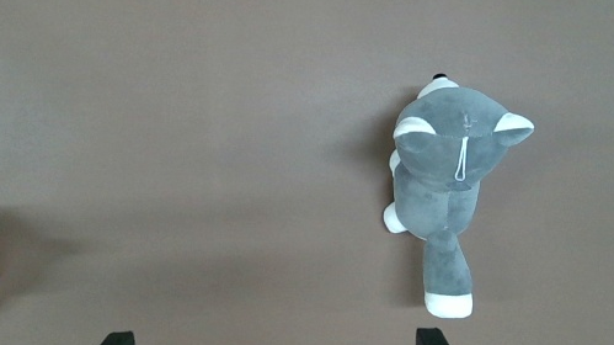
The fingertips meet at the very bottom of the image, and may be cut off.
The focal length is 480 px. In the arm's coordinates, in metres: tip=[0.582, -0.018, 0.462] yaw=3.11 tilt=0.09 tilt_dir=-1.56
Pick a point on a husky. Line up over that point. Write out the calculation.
Husky: pixel (447, 192)
Where the gripper would land: (298, 201)
Offset right in the picture ≈ 0.166 m
Offset up in the picture ≈ 0.018 m
Picture right, in the arm's axes = (cos(yaw), sin(yaw)) = (cos(3.11), sin(3.11)) = (-1.000, 0.032)
Picture up, in the arm's axes = (-sin(yaw), cos(yaw)) = (-0.032, -1.000)
Move = offset right × picture right + offset up × picture up = 0.166 × (-1.000, 0.032) + 0.018 × (-0.032, -1.000) = (-0.167, -0.013) m
Target = tip + move = (0.582, -0.018) + (-0.167, -0.013) = (0.415, -0.031) m
Length of the move = √((-0.167)² + (-0.013)²) = 0.168 m
Lined up already (within 0.02 m)? 0.168 ≥ 0.02, so no
